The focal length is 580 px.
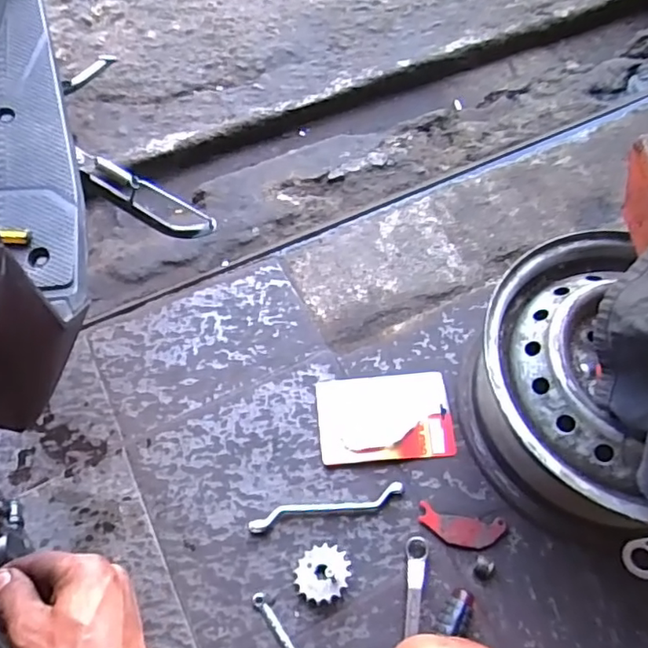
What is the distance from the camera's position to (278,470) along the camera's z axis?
2.388 feet

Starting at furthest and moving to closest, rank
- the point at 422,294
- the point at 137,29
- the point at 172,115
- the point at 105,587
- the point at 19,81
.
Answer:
the point at 137,29
the point at 172,115
the point at 422,294
the point at 19,81
the point at 105,587

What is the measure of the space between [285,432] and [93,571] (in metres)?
0.379

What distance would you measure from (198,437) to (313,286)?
0.279m

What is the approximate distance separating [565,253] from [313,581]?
0.492m

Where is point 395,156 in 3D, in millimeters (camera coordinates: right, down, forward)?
(128, -300, 1039)

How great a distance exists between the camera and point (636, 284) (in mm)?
564

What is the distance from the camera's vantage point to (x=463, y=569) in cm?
67.4

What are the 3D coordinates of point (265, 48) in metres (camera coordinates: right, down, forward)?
(-0.120, -0.569, 1.195)

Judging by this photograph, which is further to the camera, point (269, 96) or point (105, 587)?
point (269, 96)

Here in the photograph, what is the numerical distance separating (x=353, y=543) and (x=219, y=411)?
0.237 metres

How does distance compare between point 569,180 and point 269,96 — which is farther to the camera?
point 269,96

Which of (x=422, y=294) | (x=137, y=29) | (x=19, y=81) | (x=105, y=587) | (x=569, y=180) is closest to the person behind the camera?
(x=105, y=587)

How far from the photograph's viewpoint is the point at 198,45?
3.908 feet

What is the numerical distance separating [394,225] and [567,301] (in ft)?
1.086

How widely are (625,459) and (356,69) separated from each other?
0.882 metres

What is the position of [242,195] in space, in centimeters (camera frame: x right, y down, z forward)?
(-13.8, -21.8, 98.0)

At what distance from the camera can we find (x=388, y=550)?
0.680m

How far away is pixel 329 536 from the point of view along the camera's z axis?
0.689 metres

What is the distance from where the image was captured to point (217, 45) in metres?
1.194

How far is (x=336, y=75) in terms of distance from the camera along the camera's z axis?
3.740 ft

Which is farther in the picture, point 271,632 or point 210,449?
point 210,449

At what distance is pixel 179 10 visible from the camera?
1.260 metres
